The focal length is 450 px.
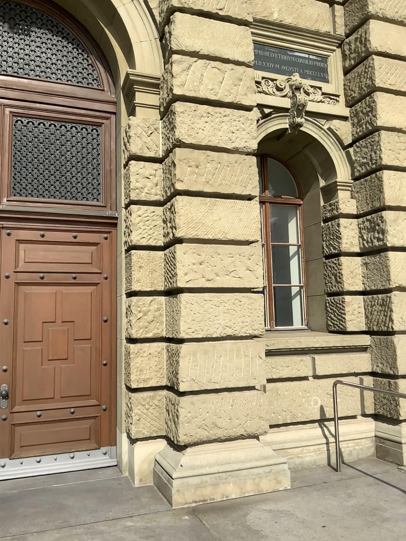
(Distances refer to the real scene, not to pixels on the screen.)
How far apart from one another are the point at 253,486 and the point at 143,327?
6.27 feet

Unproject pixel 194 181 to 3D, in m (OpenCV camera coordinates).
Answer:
(-0.08, -0.87, 4.75)

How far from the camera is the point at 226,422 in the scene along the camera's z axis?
4.50 meters

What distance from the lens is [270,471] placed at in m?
4.44

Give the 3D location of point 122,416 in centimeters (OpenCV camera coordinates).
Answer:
(-84, 160, 476)

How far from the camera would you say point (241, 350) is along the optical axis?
4629 millimetres

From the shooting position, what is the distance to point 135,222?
195 inches

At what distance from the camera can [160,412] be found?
185 inches

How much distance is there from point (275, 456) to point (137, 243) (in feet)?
8.63

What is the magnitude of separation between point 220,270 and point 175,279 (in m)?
0.47

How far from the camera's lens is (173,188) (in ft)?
15.4

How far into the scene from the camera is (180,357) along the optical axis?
14.8 ft

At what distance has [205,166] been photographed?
4.80 m

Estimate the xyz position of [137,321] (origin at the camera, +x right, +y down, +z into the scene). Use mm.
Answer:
(-699, 612, 4871)

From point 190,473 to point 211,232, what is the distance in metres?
2.33

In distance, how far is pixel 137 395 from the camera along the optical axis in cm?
470
